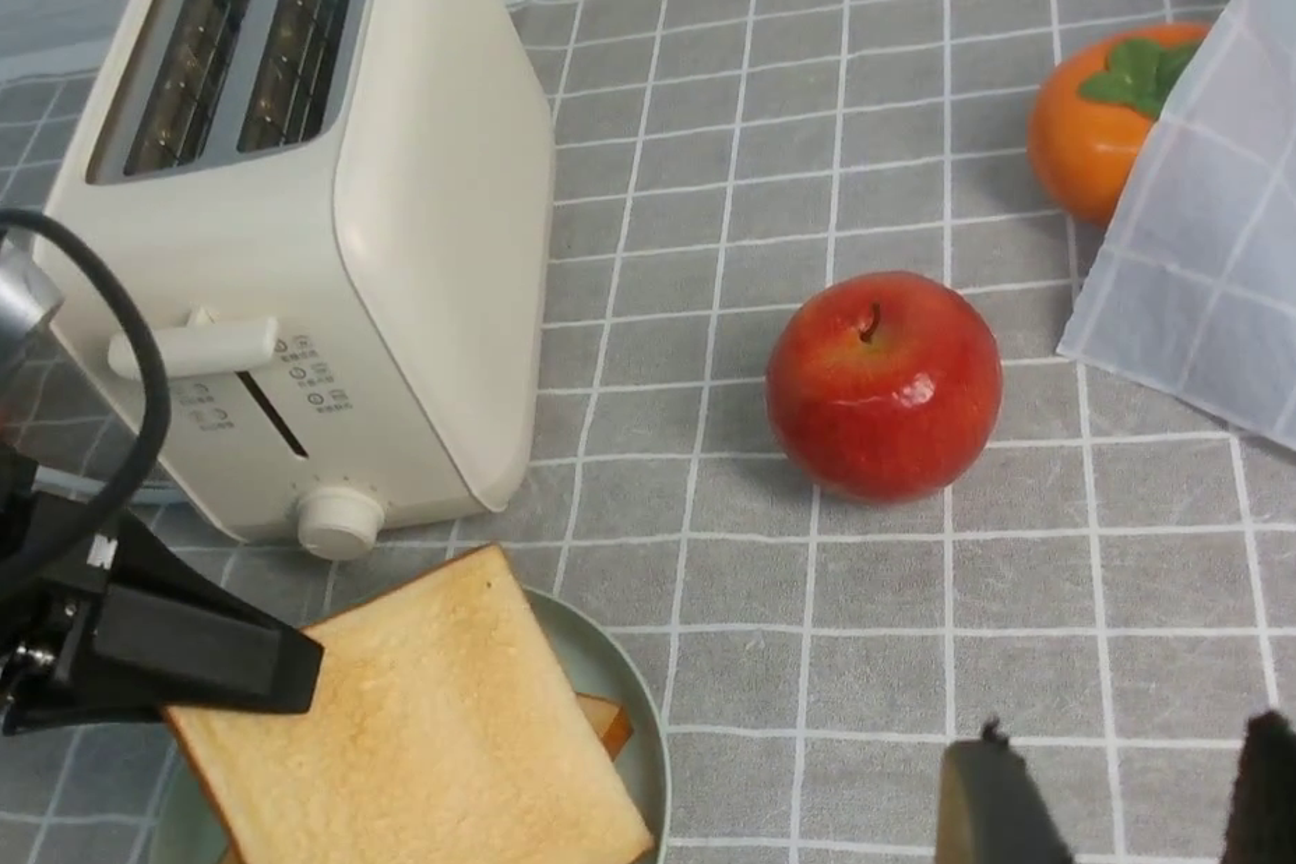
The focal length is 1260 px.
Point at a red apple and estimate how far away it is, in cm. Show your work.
Location: (883, 365)
Edges: (780, 335), (988, 439)
Size in pixels = √((988 − 780)² + (439 − 335)²) = 233 px
Actual size ≈ 7.9 cm
Distance from the camera = focal length × actual size / size in pixels = 1260 × 7.9 / 233 = 42.7 cm
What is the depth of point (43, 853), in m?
0.486
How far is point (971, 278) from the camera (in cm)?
52.3
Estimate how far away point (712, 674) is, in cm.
45.1
